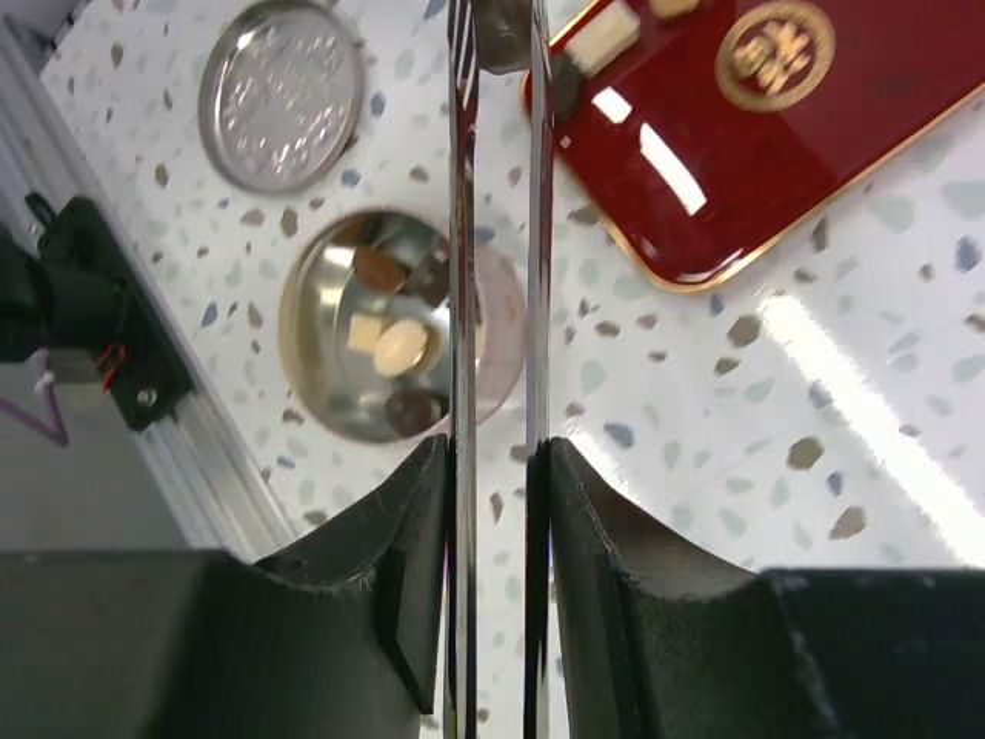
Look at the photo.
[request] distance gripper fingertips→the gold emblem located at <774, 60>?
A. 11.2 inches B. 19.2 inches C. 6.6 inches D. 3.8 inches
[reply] A. 11.2 inches
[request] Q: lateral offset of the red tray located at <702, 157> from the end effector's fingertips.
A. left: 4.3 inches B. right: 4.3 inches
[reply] B. right: 4.3 inches
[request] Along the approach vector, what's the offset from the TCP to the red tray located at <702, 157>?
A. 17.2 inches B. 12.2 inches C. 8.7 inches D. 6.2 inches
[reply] C. 8.7 inches
